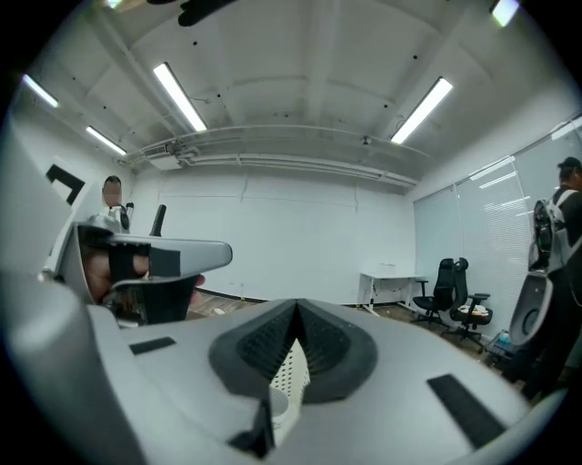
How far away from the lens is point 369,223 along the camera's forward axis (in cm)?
268.8

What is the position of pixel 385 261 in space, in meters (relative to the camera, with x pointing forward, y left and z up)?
(2.562, -1.821, -0.614)

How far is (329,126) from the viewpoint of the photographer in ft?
7.939

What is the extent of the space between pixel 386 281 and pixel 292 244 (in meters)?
2.005

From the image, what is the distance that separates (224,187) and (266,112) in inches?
72.05

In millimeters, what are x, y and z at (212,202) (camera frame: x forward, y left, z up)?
(2682, 1884, 637)

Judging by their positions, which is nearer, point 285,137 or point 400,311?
point 400,311

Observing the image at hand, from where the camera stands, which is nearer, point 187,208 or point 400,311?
point 400,311

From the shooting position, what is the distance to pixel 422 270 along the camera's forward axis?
2103 millimetres

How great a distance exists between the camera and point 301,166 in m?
2.426

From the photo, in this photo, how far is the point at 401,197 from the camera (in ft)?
9.120

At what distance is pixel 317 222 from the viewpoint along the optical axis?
268.6 cm

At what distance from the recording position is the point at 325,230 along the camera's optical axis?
2.666 meters

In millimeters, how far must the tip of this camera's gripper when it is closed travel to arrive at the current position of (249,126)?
2494

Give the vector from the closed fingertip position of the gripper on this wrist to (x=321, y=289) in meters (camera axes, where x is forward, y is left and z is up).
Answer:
(2.411, -0.457, -1.061)

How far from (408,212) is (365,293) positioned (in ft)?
6.952

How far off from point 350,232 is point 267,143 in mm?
2647

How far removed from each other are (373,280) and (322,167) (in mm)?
2241

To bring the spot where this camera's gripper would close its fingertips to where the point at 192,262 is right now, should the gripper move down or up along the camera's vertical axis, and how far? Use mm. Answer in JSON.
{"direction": "up", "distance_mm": 30}

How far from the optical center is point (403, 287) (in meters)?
2.319

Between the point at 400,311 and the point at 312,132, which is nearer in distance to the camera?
the point at 400,311

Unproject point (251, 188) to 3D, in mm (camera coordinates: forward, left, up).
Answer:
(2759, 997, 930)

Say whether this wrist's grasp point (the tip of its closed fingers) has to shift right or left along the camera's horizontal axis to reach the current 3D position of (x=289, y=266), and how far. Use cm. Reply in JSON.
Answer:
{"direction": "left", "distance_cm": 15.6}

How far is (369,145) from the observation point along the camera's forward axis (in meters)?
2.383

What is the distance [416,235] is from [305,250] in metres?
2.408
